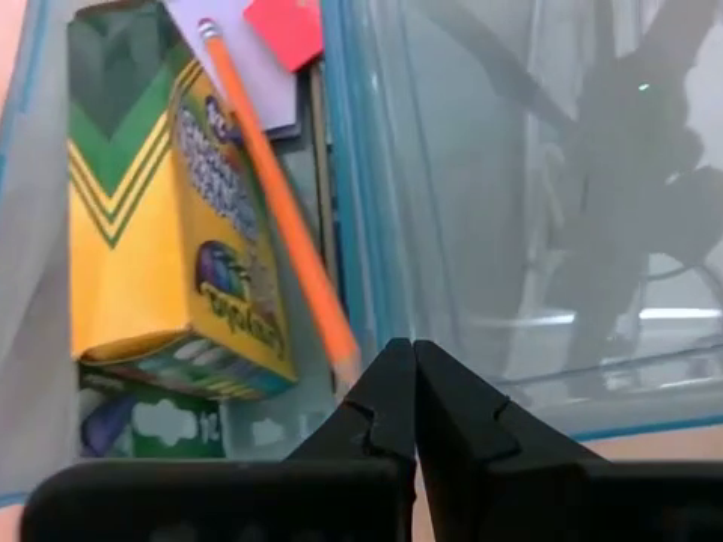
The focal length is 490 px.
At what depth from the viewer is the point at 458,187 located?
181 millimetres

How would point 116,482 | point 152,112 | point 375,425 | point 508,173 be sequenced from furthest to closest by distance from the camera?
point 508,173 → point 152,112 → point 375,425 → point 116,482

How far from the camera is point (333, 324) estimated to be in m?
0.149

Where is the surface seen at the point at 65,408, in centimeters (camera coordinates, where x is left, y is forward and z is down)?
(10.8, 17.9, 5.0)

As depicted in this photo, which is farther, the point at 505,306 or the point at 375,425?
the point at 505,306

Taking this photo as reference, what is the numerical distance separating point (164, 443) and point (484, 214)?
12.4cm

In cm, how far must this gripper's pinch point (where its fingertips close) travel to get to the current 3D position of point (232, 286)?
5.3

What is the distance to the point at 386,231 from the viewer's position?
180 mm

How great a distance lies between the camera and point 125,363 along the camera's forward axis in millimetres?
103

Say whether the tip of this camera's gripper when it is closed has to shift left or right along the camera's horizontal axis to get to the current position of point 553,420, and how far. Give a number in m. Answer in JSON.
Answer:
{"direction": "right", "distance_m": 0.046}

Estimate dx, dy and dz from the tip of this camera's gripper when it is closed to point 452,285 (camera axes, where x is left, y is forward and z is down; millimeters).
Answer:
(-18, 60, -15)

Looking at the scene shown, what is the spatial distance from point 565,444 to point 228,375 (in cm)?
9.1

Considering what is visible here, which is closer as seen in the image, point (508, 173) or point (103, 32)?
point (103, 32)

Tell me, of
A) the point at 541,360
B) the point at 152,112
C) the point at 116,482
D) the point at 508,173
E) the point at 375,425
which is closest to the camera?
the point at 116,482

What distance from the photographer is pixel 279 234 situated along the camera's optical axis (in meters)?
0.183

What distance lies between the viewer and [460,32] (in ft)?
0.678

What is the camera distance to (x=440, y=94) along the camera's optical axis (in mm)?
197

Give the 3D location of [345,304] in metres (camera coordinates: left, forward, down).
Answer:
(0.005, 0.168, 0.012)

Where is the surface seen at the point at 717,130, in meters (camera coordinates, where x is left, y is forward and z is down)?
(-0.127, 0.171, -0.050)

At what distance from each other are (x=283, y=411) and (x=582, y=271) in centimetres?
10.9

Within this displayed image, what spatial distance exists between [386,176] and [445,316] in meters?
0.059

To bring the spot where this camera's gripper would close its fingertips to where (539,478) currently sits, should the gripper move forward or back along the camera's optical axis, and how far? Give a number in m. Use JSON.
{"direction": "back", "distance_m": 0.062}

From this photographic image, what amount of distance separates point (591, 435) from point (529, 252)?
0.061 metres

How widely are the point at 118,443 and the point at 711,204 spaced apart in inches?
7.43

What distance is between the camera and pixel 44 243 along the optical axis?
208 millimetres

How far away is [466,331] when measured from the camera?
16.2 cm
